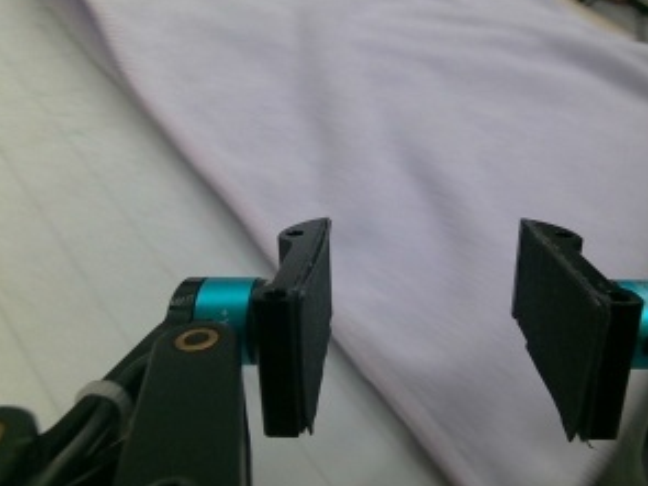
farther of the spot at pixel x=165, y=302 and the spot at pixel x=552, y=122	spot at pixel x=552, y=122
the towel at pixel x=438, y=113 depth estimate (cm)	23.1
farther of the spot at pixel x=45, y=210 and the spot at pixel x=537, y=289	spot at pixel x=45, y=210
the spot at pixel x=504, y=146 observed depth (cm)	22.7
